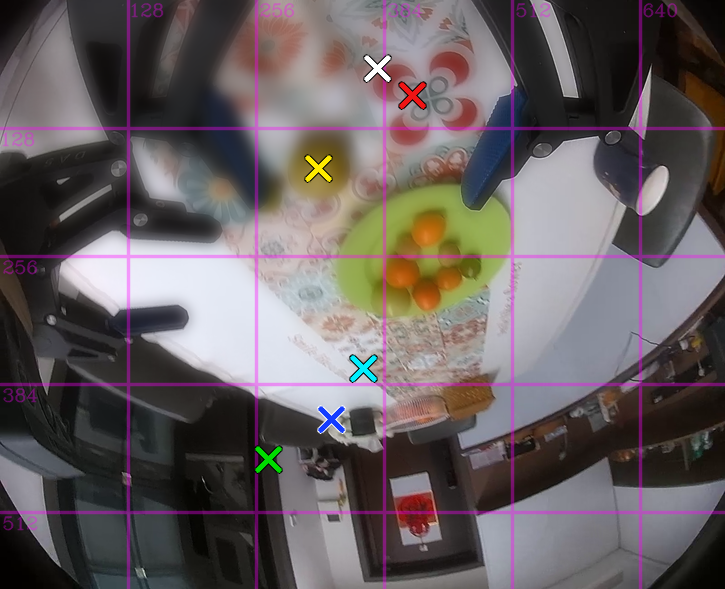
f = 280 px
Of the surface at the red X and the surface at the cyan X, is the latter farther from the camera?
Yes.
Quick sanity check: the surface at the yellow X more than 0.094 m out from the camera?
Yes.
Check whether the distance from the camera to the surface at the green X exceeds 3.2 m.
No.
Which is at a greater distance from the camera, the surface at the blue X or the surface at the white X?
surface at the blue X
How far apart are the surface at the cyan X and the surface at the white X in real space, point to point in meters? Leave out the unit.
0.553
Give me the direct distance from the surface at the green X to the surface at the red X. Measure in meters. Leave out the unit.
2.100
